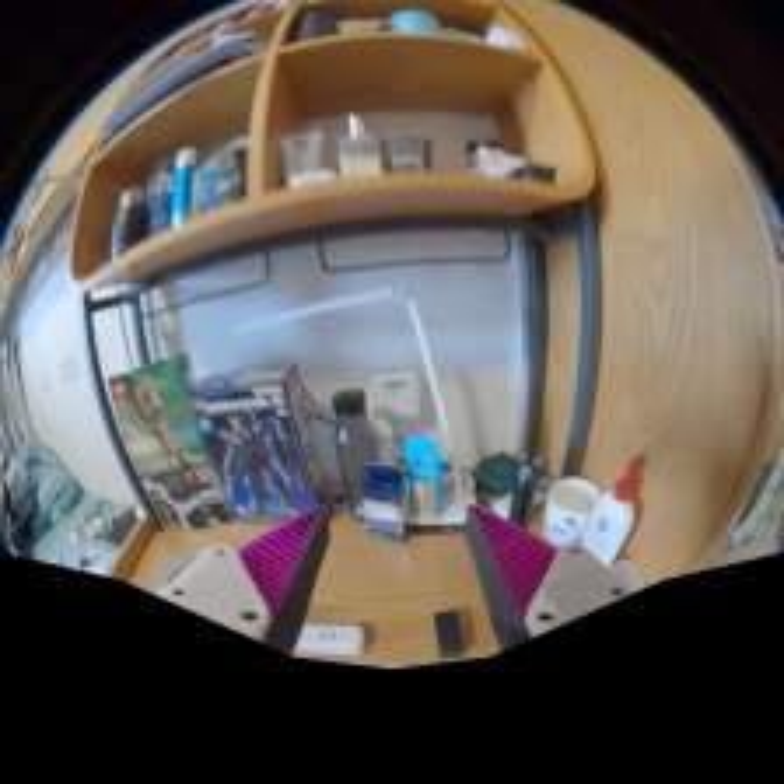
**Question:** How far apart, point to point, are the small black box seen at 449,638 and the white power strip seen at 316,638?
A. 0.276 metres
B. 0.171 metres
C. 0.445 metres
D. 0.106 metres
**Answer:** B

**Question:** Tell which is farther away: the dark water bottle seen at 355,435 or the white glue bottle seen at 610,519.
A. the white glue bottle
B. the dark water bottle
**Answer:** B

